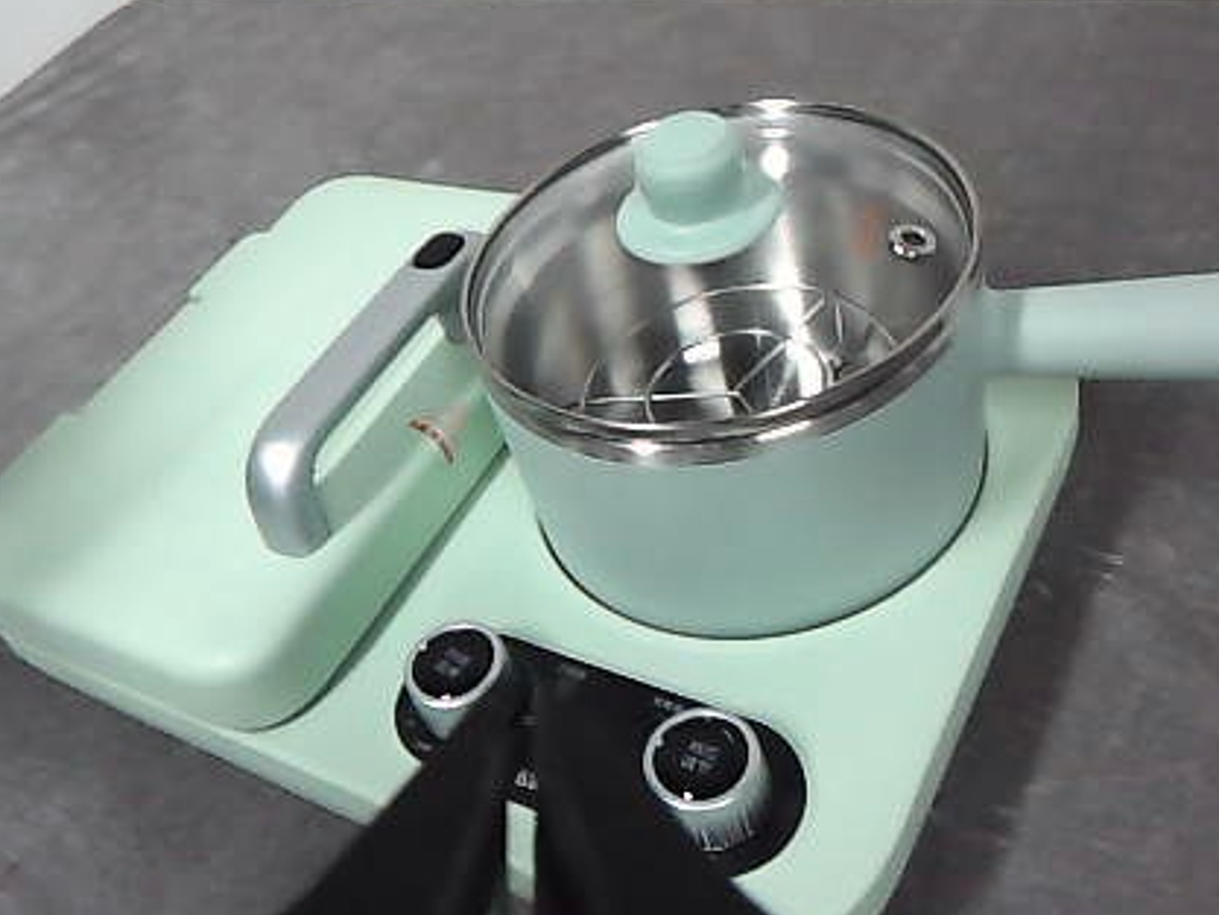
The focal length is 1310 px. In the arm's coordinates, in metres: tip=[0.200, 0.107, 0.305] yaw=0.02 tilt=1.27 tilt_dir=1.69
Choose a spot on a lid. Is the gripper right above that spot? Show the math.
Lid: at (726, 270)
Spot straight below the gripper: below the picture
Offset right in the picture ≈ 0.027 m
Offset up in the picture ≈ 0.251 m
Picture right, in the arm's axes = (cos(yaw), sin(yaw)) = (cos(0.02), sin(0.02)) = (1.000, 0.020)
Picture up, in the arm's axes = (-sin(yaw), cos(yaw)) = (-0.020, 1.000)
Move = offset right × picture right + offset up × picture up = 0.027 × (1.000, 0.020) + 0.251 × (-0.020, 1.000) = (0.022, 0.252) m
Goal = tip + move = (0.200, 0.107) + (0.022, 0.252) = (0.222, 0.359) m
Distance to move = √(0.022² + 0.252²) = 0.253 m
Lined up (within 0.02 m)? 0.253 ≥ 0.02, so no
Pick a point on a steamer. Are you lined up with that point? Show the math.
Steamer: at (755, 507)
Spot straight below the gripper: below the picture
Offset right in the picture ≈ 0.020 m
Offset up in the picture ≈ 0.193 m
Picture right, in the arm's axes = (cos(yaw), sin(yaw)) = (cos(0.02), sin(0.02)) = (1.000, 0.020)
Picture up, in the arm's axes = (-sin(yaw), cos(yaw)) = (-0.020, 1.000)
Move = offset right × picture right + offset up × picture up = 0.020 × (1.000, 0.020) + 0.193 × (-0.020, 1.000) = (0.016, 0.193) m
Goal = tip + move = (0.200, 0.107) + (0.016, 0.193) = (0.216, 0.300) m
Distance to move = √(0.016² + 0.193²) = 0.194 m
Lined up (within 0.02 m)? 0.194 ≥ 0.02, so no
